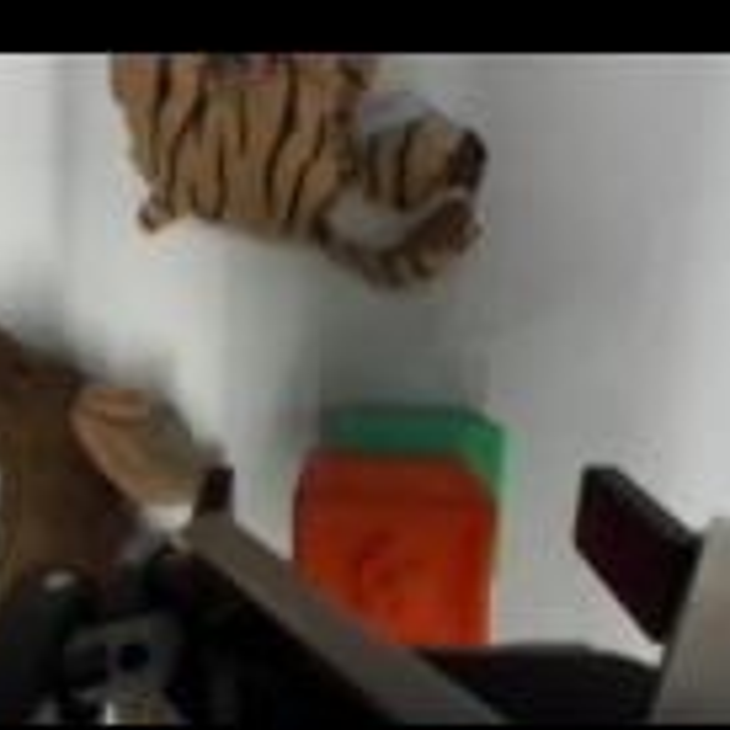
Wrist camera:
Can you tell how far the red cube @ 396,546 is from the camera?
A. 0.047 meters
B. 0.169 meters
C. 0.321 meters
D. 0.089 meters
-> B. 0.169 meters
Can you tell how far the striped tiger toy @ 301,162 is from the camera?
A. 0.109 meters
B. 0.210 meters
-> B. 0.210 meters
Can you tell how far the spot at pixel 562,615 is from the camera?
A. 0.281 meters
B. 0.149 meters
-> A. 0.281 meters
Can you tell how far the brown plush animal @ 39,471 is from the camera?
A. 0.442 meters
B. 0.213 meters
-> B. 0.213 meters
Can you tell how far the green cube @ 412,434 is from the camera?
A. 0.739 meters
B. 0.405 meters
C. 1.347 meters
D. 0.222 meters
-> D. 0.222 meters
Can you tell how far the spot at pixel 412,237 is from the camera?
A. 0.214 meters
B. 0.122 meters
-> A. 0.214 meters
